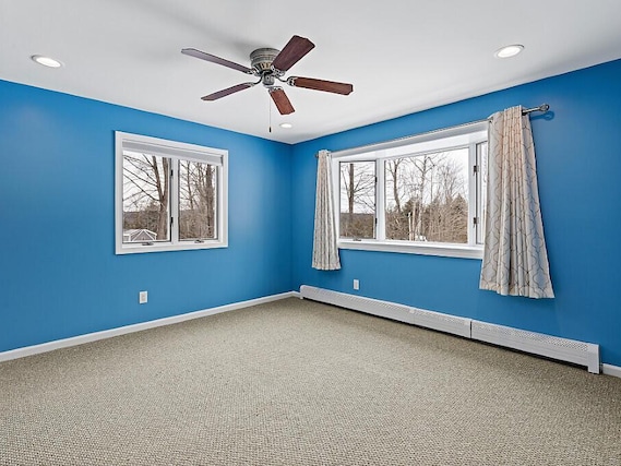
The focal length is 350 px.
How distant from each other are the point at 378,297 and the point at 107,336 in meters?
2.94

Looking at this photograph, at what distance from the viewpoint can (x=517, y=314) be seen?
3.07m

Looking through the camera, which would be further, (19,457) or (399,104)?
(399,104)

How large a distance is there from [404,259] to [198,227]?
254 cm

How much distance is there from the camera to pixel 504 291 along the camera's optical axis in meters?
2.96

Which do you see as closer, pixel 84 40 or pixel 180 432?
pixel 180 432

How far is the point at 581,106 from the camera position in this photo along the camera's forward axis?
2.69 m

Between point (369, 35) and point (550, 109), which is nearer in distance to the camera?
point (369, 35)

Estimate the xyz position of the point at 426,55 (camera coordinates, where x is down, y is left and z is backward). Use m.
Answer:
(-1.29, -0.84, -2.54)

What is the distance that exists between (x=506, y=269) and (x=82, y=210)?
391 cm

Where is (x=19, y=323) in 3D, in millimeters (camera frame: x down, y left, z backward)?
(777, 2496, -3136)

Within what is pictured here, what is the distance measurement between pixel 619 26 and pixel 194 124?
3.93m

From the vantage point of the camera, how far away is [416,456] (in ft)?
5.66

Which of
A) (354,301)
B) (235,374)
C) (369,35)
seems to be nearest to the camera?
(369,35)

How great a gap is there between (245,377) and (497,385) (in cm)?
181

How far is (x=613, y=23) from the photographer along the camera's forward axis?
2.08 meters

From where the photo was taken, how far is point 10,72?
2899 mm

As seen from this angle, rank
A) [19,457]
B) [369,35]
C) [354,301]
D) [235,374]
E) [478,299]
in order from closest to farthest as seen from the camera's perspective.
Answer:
[19,457], [369,35], [235,374], [478,299], [354,301]

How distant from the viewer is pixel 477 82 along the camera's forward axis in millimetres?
2993

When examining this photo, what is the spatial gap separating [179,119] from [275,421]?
345 cm

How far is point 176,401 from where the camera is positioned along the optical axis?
2322 mm

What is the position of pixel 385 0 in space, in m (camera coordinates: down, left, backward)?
(-1.27, -0.41, -1.92)

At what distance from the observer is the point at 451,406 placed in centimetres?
219
